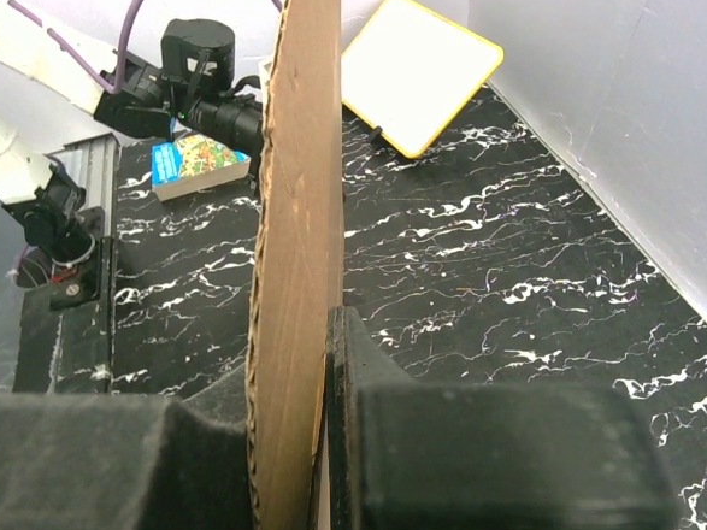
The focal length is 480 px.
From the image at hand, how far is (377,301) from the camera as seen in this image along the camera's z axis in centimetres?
61.8

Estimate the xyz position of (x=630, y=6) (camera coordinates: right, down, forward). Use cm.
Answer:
(33.7, -31.4, 56.9)

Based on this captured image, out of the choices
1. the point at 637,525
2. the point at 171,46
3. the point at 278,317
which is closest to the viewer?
the point at 637,525

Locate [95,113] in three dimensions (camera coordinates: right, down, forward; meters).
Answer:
(-0.271, -0.159, 0.491)

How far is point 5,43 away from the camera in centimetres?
44.4

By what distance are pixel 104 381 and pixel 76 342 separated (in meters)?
0.083

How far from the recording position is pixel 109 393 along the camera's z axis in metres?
0.578

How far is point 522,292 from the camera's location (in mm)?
604

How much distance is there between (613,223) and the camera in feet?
2.159

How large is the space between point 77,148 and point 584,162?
0.914 meters

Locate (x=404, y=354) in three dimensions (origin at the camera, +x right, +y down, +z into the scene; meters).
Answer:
(0.060, 0.107, 0.567)

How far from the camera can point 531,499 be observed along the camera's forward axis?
3.0 cm

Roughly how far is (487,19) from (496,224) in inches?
17.52

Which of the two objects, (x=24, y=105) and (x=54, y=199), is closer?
(x=54, y=199)

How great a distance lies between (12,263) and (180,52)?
50.7 centimetres

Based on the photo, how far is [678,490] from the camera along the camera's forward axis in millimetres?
30

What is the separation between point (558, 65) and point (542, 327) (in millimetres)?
418

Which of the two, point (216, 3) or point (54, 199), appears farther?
point (216, 3)

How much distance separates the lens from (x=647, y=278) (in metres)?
0.596

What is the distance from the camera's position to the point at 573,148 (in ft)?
2.419

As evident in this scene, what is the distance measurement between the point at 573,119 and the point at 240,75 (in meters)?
0.598

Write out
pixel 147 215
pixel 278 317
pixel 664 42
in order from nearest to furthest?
pixel 278 317
pixel 664 42
pixel 147 215

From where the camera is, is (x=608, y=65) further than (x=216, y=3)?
No
